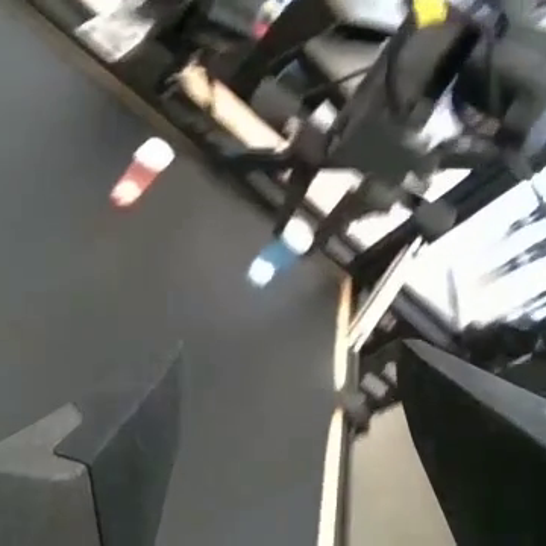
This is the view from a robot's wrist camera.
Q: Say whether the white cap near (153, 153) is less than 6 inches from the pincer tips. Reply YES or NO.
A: NO
